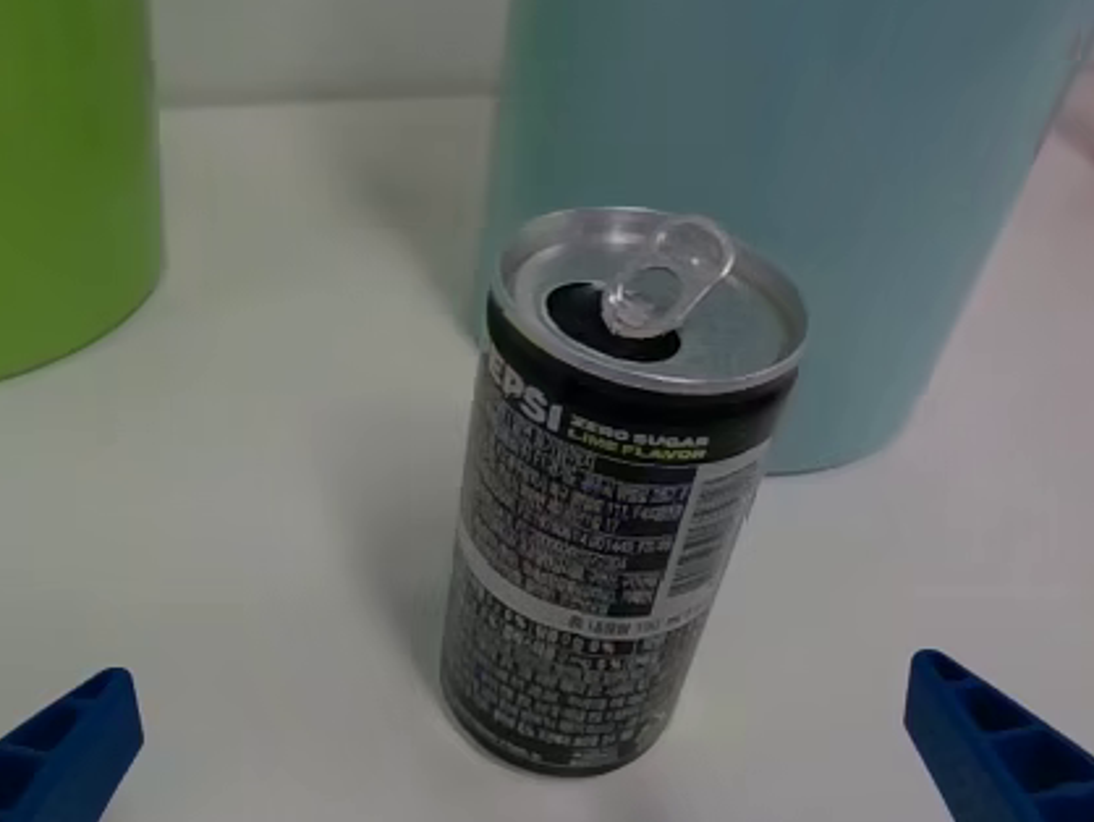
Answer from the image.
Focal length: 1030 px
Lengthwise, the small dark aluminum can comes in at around 4.4 in.
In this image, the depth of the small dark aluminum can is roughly 6.4 in.
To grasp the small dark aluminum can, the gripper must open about 2.0 in.
